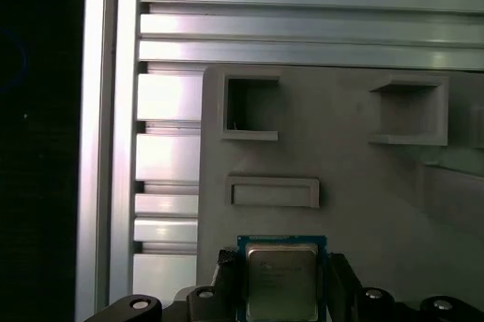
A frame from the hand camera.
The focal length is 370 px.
**Planning a pinch grasp on the shallow rectangular pocket: how wide is it? Write numbers in words.**
two centimetres

**how far away is the shallow rectangular pocket from the camera in this shot
Write numbers in words.**
twenty-three centimetres

**Before I go further, how long is the shallow rectangular pocket? Write numbers in words.**
six centimetres

**For the log: distance between the shallow rectangular pocket at x=275, y=191 and the cpu at x=281, y=283? Write numbers in words.**
eight centimetres

